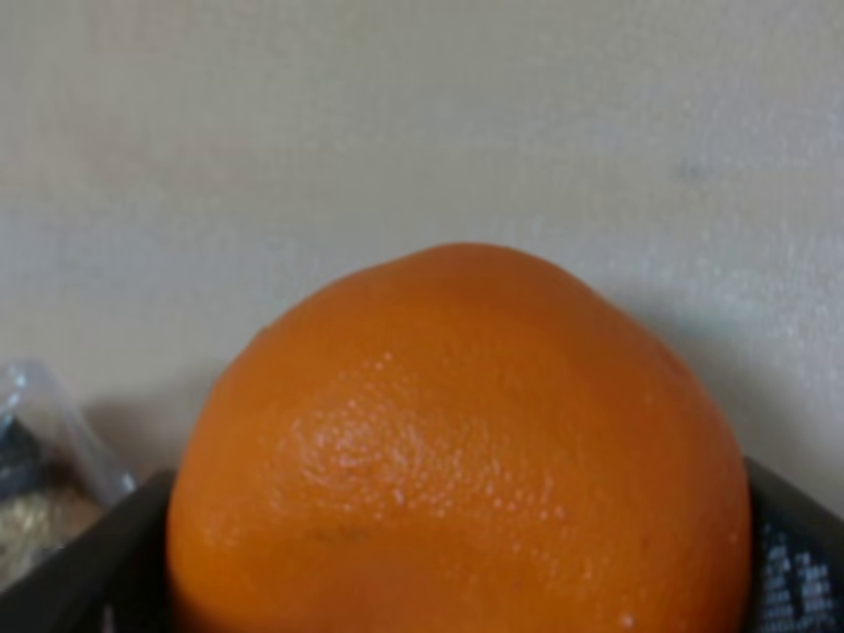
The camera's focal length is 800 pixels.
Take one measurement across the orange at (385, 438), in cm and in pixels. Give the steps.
Actual span ≈ 6.3 cm
Edge pixels: (193, 438), (732, 438)
Span in the image = 732 − 193 = 539 px
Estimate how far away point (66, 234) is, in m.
0.165
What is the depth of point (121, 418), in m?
0.163
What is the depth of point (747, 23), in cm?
17.0
